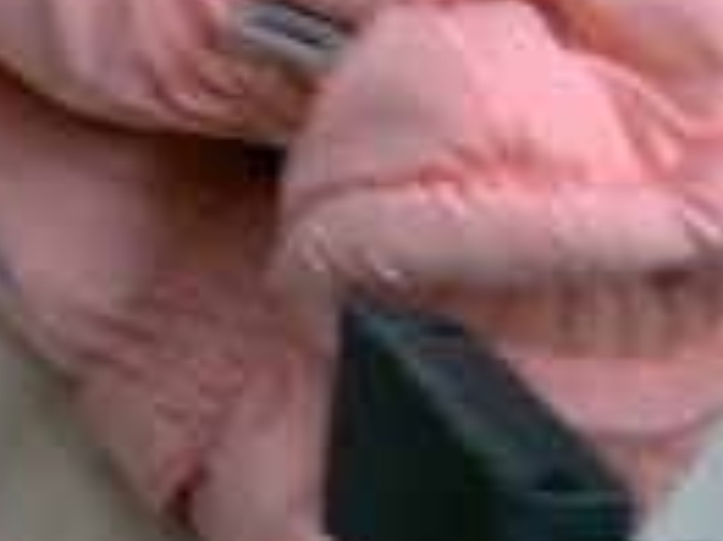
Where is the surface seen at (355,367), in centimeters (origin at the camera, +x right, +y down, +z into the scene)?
(-0.1, 0.9, 11.0)

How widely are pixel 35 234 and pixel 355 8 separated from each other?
0.201ft

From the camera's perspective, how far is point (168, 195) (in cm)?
19.9

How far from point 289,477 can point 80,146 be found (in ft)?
0.219

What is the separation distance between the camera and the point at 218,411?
182 mm

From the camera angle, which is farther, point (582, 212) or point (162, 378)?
point (162, 378)

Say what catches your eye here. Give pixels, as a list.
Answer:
- gloves (311,69)

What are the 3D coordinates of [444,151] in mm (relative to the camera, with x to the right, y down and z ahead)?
(8, -13, 137)

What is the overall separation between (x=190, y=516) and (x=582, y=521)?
120 mm

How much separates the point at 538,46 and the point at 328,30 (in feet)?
0.107

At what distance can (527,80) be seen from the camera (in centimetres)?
15.5

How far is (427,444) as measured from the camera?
9.1 cm

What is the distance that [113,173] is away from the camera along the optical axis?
197 mm

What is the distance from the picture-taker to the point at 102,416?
18.9 centimetres

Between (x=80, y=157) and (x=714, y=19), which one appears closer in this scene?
(x=714, y=19)

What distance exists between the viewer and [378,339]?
10.3 centimetres

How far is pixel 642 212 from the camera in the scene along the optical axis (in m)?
0.149
